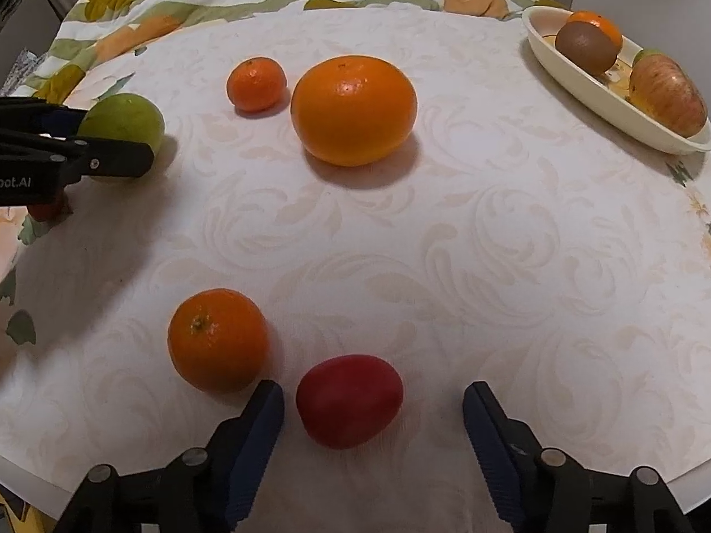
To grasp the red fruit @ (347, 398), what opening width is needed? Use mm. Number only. 34
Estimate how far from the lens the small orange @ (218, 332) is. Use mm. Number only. 101
